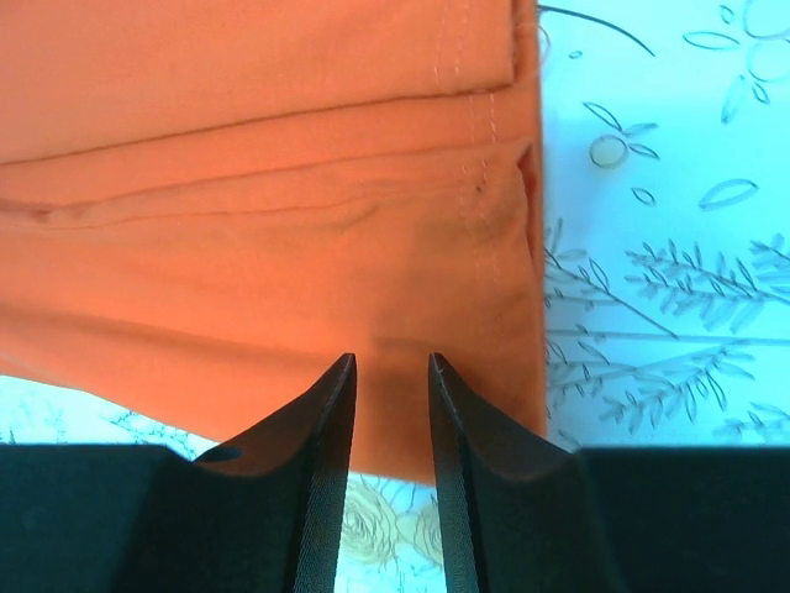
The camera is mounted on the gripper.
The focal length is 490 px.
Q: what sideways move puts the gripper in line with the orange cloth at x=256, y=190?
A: 1.8 inches to the left
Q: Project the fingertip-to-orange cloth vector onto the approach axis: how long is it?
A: 2.2 inches
